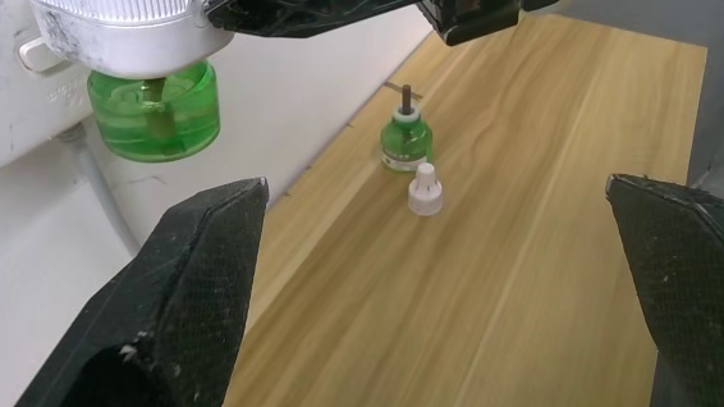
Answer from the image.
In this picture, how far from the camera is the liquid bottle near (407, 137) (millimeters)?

416 millimeters.

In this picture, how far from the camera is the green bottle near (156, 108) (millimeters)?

168 millimeters.

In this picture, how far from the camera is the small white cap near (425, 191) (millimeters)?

386 millimeters.

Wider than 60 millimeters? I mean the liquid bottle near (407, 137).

No.

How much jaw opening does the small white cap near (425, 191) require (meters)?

0.026 meters.

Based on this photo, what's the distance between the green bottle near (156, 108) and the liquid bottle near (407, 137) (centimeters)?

26.4 centimeters.

